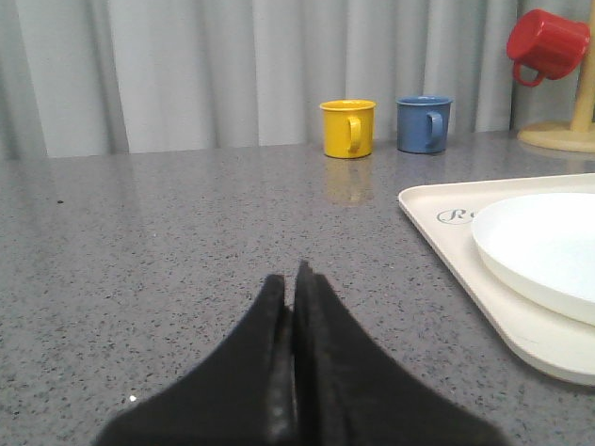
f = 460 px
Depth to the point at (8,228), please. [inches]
Around 17.8 in.
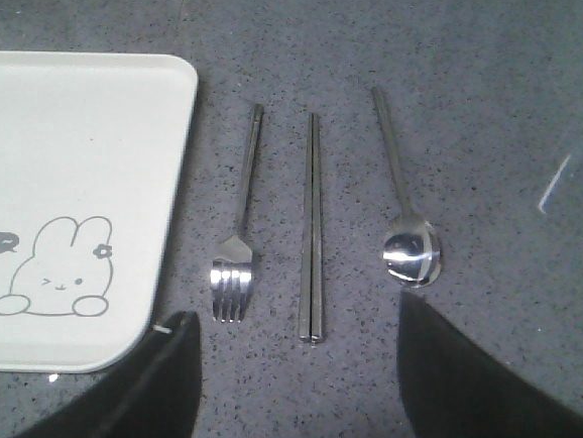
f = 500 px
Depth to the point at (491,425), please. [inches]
Around 2.7 in.
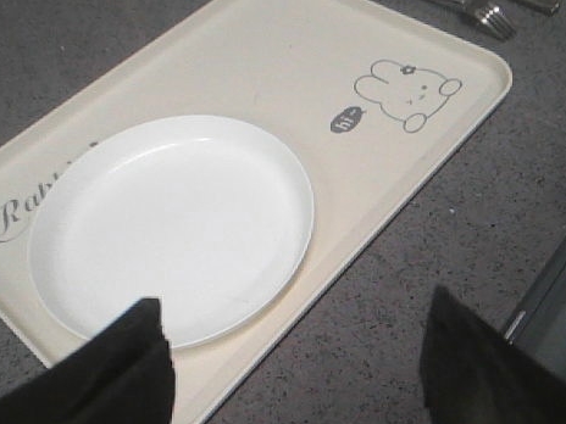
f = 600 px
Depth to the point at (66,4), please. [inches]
Around 23.4 in.
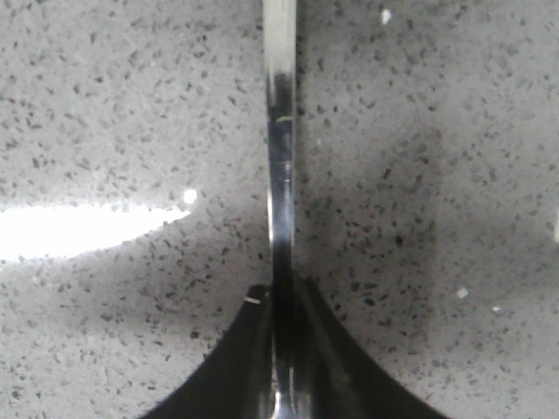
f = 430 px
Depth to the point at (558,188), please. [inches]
Around 5.2 in.
